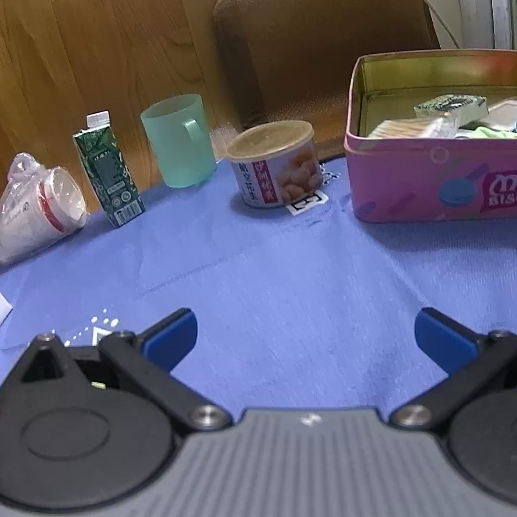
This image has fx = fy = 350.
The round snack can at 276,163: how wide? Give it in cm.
7.6 cm

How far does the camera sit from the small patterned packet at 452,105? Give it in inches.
12.8 in

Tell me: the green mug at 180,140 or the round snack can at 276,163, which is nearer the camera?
the round snack can

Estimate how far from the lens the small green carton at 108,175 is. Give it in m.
0.339 m

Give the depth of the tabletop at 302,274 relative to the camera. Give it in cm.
23.7 cm

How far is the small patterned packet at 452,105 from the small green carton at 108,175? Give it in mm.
381 mm

